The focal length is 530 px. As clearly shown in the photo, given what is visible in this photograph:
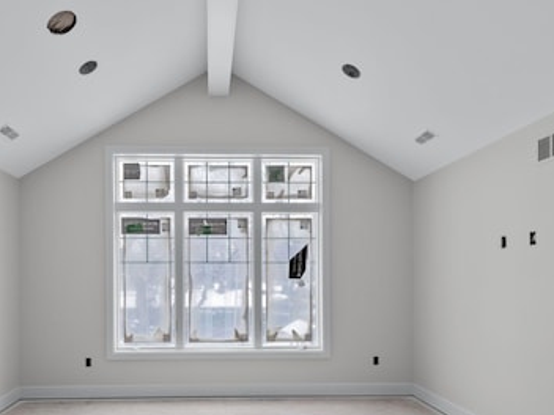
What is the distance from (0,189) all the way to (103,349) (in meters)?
1.93

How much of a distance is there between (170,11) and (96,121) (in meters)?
1.59

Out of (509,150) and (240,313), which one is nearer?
(509,150)

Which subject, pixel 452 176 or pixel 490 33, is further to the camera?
pixel 452 176

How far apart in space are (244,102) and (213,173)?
2.74ft

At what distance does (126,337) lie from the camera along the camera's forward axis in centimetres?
558

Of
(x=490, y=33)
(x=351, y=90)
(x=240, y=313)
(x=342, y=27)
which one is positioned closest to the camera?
(x=490, y=33)

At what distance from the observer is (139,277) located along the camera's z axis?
5678 mm

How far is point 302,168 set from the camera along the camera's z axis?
6.07 m

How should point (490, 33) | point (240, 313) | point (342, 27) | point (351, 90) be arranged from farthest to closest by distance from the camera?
point (240, 313) → point (351, 90) → point (342, 27) → point (490, 33)

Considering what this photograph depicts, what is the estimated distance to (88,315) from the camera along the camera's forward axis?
5.42m

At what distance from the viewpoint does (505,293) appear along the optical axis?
4.22 metres

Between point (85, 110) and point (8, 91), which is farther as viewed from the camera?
point (85, 110)

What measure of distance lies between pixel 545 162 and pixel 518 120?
41 centimetres

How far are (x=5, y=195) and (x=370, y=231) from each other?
3820 mm

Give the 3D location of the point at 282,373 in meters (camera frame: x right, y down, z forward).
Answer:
(0.05, 1.79, 5.62)

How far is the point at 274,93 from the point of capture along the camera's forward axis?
5.81 meters

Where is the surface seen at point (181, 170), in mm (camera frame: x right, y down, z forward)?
(-1055, -397, 5842)

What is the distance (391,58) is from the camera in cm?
417

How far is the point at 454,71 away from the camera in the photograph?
3.95m

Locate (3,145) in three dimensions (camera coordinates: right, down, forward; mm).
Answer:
(-2464, -560, 4668)

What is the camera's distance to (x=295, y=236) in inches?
234

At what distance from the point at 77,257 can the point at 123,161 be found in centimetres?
116
